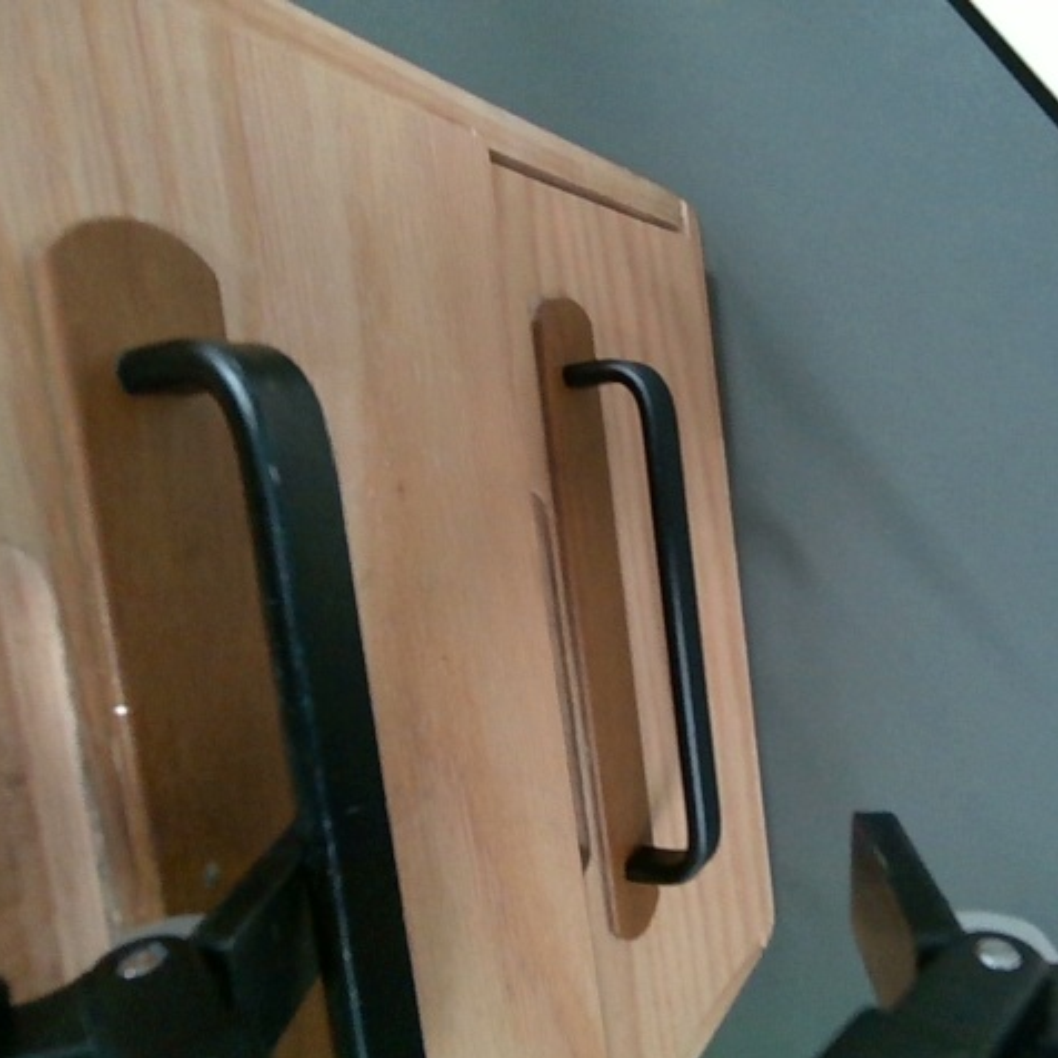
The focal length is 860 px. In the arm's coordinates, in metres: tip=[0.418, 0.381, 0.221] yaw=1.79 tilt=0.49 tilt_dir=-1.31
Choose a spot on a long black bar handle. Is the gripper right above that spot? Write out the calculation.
Long black bar handle: at (270, 405)
Spot straight below the gripper: (889, 578)
Error right in the picture ≈ -0.032 m
Error up in the picture ≈ 0.078 m
Picture right, in the arm's axes = (cos(yaw), sin(yaw)) = (cos(1.79), sin(1.79)) = (-0.217, 0.976)
Picture up, in the arm's axes = (-sin(yaw), cos(yaw)) = (-0.976, -0.217)
Move = error right × picture right + error up × picture up = -0.032 × (-0.217, 0.976) + 0.078 × (-0.976, -0.217) = (-0.069, -0.048) m
Target = tip + move = (0.418, 0.381) + (-0.069, -0.048) = (0.349, 0.333) m
Length of the move = √((-0.069)² + (-0.048)²) = 0.084 m
Lined up (within 0.02 m)? 0.084 ≥ 0.02, so no
